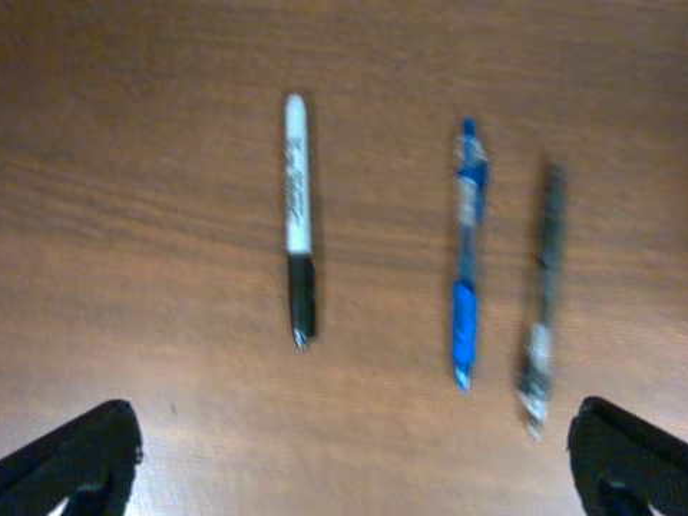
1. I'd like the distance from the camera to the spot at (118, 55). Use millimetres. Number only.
274
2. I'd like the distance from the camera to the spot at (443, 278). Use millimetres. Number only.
252
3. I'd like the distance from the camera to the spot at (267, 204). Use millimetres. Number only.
262
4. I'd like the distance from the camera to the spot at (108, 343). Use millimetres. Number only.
265
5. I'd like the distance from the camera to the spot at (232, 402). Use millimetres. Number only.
258
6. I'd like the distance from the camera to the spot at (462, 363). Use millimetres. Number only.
244
